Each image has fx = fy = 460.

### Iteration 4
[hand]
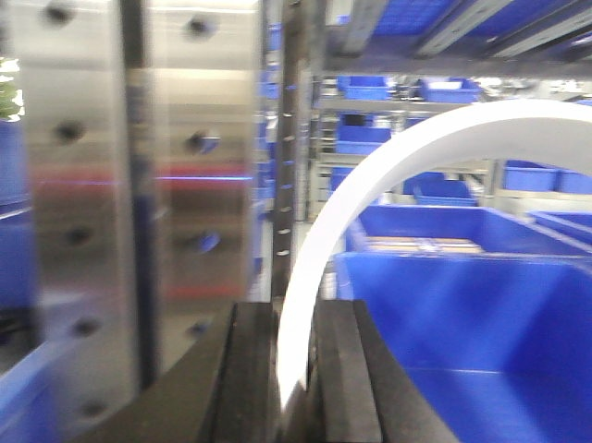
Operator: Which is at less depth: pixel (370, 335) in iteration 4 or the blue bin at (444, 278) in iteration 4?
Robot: pixel (370, 335) in iteration 4
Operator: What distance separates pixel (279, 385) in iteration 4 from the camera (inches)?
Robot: 3.6

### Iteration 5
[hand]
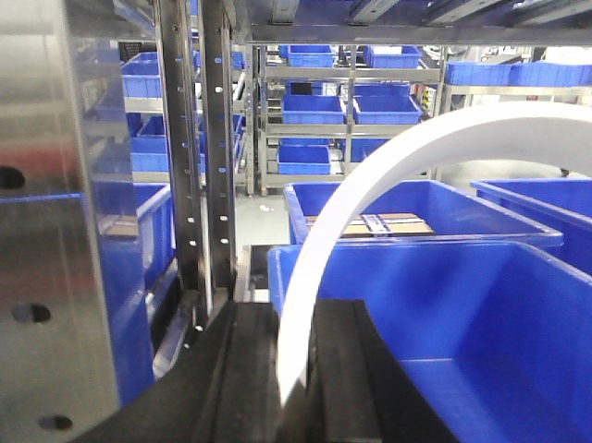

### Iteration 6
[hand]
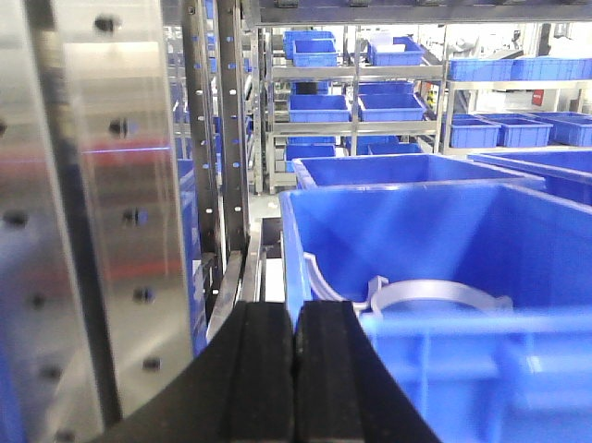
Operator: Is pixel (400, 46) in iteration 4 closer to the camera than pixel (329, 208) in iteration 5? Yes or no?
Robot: no
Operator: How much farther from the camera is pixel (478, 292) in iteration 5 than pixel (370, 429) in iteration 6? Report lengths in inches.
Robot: 20.6
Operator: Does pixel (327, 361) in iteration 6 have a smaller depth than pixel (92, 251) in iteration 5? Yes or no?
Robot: yes
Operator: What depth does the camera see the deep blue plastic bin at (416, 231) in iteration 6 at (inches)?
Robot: 25.7
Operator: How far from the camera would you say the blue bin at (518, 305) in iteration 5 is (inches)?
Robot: 22.1
